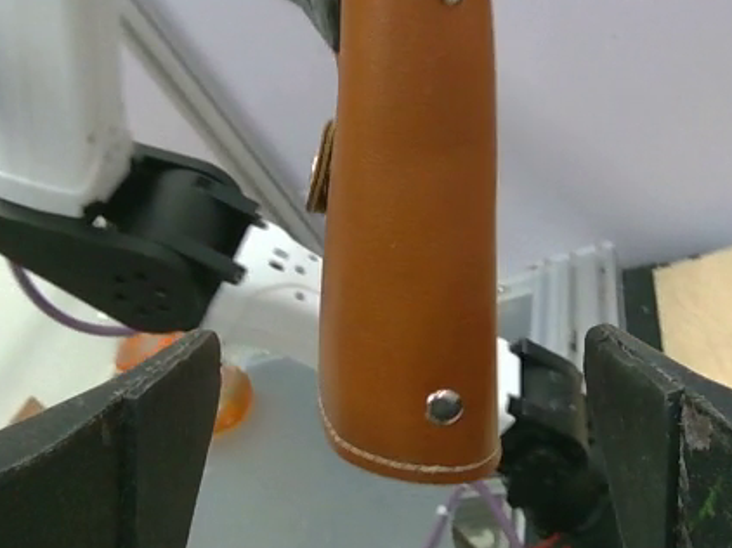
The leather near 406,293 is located 1.3 inches from the end effector's fingertips.
